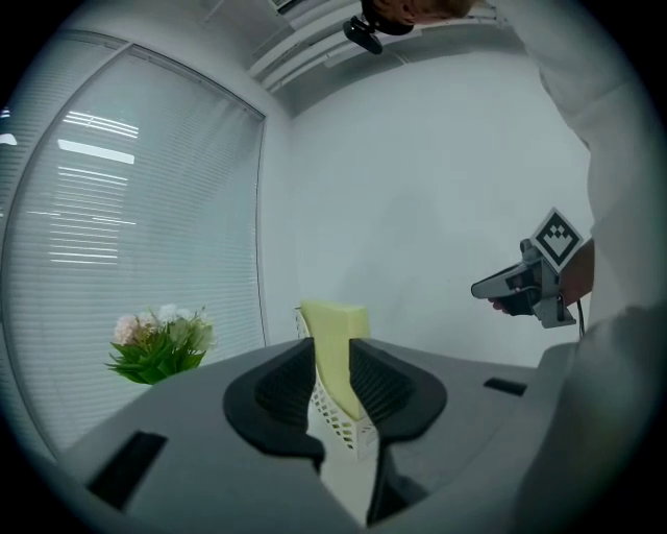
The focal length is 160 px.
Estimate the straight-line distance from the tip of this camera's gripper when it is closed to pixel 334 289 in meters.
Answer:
0.782

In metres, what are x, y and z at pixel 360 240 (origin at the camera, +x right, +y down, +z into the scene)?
(0.140, -0.135, 0.830)

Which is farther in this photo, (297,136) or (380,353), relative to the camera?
(297,136)

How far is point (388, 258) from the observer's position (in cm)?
75.4

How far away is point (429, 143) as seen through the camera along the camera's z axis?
649 mm

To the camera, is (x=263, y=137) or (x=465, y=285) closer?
(x=465, y=285)

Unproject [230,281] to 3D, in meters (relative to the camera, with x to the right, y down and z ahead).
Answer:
(-0.477, 0.072, 0.650)

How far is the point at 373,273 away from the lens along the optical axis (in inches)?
30.88

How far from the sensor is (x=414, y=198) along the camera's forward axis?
70.0 centimetres

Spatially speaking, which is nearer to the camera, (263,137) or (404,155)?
(404,155)

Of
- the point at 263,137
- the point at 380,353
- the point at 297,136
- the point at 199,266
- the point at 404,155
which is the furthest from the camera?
the point at 297,136

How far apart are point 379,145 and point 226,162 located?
886 millimetres

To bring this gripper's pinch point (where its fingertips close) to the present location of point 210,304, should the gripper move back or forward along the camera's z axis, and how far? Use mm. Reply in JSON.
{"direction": "forward", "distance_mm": 441}

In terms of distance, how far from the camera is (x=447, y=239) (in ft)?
2.039

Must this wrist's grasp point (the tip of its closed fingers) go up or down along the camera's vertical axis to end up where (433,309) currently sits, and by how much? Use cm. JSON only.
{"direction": "down", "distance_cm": 14.6}

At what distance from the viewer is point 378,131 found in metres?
0.795

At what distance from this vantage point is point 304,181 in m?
1.046

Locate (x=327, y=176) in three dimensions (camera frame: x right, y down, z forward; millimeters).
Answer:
(-41, -586, 955)

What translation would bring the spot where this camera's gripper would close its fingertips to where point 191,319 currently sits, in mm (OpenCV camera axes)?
(-285, 52, 125)

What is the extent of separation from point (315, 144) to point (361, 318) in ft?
4.282

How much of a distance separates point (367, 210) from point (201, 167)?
0.880 meters

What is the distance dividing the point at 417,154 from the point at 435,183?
200 millimetres

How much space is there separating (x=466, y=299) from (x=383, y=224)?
53.3cm

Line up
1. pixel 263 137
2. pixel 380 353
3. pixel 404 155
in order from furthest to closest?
pixel 263 137 → pixel 404 155 → pixel 380 353

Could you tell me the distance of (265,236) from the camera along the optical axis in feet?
2.723

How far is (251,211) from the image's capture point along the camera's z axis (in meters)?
0.799

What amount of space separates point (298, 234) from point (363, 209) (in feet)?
1.521
